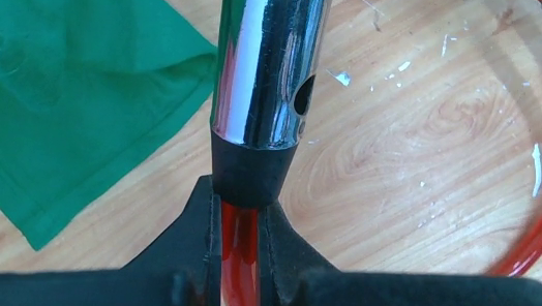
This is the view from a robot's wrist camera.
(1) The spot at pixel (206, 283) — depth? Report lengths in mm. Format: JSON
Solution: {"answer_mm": 72}
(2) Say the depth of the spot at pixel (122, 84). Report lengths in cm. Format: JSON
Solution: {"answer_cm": 29.9}
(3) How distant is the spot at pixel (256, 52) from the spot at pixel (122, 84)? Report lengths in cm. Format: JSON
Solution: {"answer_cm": 22.1}
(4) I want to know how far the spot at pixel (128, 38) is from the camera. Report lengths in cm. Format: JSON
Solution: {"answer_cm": 24.7}
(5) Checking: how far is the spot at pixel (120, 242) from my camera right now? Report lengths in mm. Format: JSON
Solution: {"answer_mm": 294}
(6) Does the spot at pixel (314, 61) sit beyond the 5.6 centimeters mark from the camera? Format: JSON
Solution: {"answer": true}
